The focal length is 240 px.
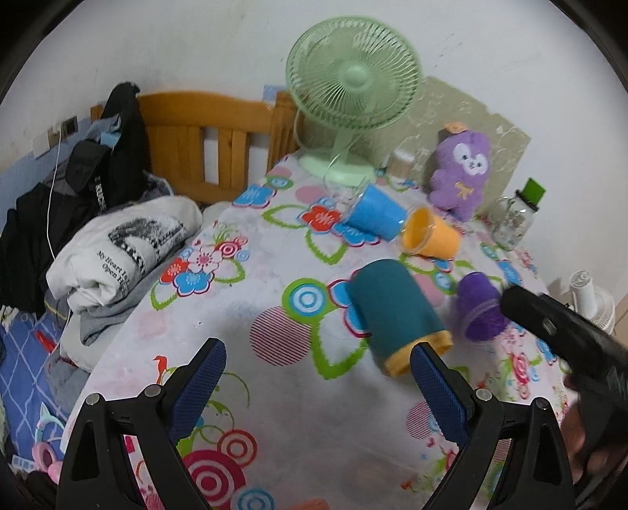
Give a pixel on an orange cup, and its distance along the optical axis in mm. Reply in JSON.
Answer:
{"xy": [429, 237], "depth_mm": 295}

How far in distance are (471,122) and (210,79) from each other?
2.278 ft

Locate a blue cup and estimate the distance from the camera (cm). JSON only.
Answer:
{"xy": [372, 217], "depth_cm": 31.9}

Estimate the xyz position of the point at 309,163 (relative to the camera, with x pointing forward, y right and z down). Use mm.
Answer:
(465, -14, -230)

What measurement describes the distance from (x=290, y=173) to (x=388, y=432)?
44.5cm

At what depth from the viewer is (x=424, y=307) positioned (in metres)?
0.20

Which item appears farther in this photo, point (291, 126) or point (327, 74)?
point (291, 126)

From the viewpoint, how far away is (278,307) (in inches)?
9.23

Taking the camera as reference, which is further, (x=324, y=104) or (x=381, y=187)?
(x=381, y=187)

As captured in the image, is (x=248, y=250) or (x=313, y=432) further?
(x=248, y=250)

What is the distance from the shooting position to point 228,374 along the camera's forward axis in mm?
180

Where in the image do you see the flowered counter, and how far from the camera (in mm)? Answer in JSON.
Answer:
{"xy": [274, 396], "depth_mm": 177}

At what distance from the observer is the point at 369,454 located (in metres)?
0.15

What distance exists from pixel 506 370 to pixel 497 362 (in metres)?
0.02

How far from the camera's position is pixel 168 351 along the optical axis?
178 mm

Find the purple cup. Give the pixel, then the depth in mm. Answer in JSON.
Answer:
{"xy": [480, 305], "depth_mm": 216}

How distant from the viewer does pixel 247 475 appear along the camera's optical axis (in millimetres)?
127

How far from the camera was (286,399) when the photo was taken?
0.18 meters

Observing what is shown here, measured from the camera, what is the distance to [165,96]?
468mm

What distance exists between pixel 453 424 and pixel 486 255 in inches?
18.36

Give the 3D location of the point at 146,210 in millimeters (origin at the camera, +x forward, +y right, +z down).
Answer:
(442, -390, -146)
